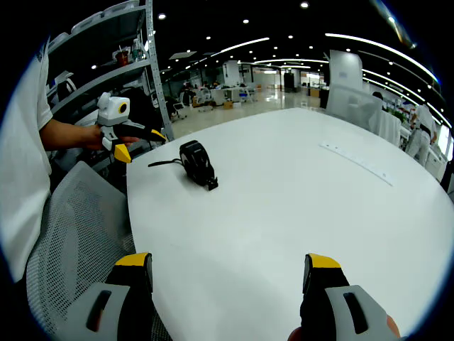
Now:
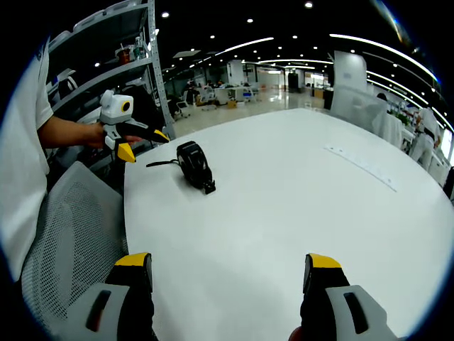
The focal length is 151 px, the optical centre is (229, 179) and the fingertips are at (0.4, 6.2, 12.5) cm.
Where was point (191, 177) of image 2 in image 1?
[194, 175]
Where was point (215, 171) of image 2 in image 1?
[216, 169]
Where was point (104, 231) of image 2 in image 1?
[107, 231]
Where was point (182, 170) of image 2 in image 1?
[185, 169]
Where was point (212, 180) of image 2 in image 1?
[214, 176]
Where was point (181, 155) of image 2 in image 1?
[184, 153]
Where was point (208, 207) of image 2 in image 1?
[210, 206]
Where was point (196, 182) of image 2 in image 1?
[199, 179]
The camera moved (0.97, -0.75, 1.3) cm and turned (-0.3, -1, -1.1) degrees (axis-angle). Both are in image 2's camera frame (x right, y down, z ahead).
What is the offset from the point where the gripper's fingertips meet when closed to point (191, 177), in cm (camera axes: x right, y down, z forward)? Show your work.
Same point in image 1: (194, 175)
Lens distortion: small
With the camera's turn undone = (194, 175) rotated by (0.3, 1, 1.1) degrees = (197, 174)
Parallax in x = 197 - 191 = 6 px, too small to triangulate
Depth ≈ 31.2 cm
Right of the camera ≈ -8.1 cm
Down from the camera ≈ -0.4 cm
From the fingertips = (right, down, depth) - fingertips = (-8.1, -0.4, 31.2) - (0.4, 6.2, 12.5) = (-8.5, -6.6, 18.7) cm
Between the fingers? no
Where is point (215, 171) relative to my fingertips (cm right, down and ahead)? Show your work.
Same point in image 1: (216, 169)
Lens distortion: small
With the camera's turn undone = (216, 169) rotated by (0.3, 1, 1.1) degrees = (219, 168)
Parallax in x = 219 - 215 = 4 px, too small to triangulate
Depth ≈ 34.6 cm
Right of the camera = (x - centre x) · depth / focal length = (215 - 229) · 34.6 / 151 = -3.2 cm
Down from the camera = (y - centre y) · depth / focal length = (171 - 179) · 34.6 / 151 = -1.8 cm
From the fingertips = (right, down, depth) - fingertips = (-3.2, -1.8, 34.6) - (0.4, 6.2, 12.5) = (-3.6, -8.0, 22.1) cm
Between the fingers? no
